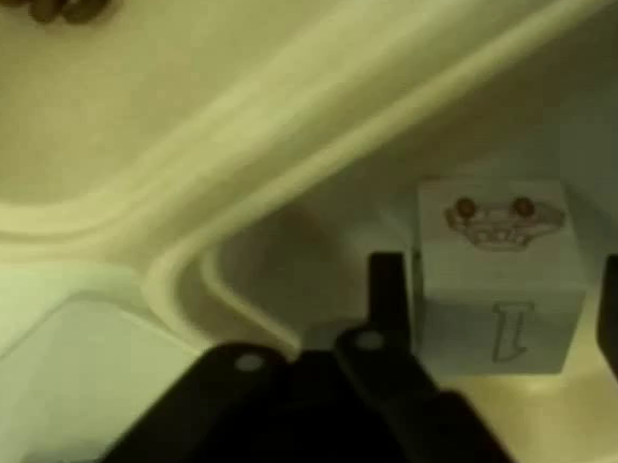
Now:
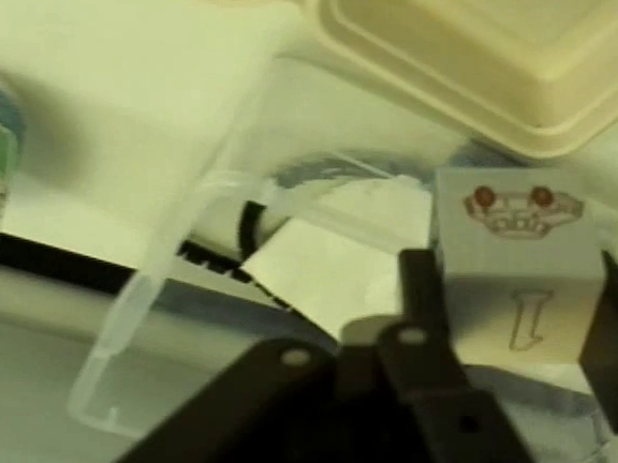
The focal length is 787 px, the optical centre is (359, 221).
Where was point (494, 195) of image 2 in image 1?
moved
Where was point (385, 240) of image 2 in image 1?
out of view
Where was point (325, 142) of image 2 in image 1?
hidden
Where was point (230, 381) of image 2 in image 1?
on the gripper
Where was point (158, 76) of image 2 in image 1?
out of view
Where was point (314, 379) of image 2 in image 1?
on the gripper
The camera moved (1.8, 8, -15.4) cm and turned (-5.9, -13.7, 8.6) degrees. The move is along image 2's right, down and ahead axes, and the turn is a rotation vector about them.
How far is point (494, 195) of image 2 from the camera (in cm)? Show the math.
In image 1: it moved, so can't triangulate
Estimated depth ≈ 15.8 cm
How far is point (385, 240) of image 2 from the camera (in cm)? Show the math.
In image 1: out of view, so can't triangulate
Estimated depth ≈ 42.5 cm
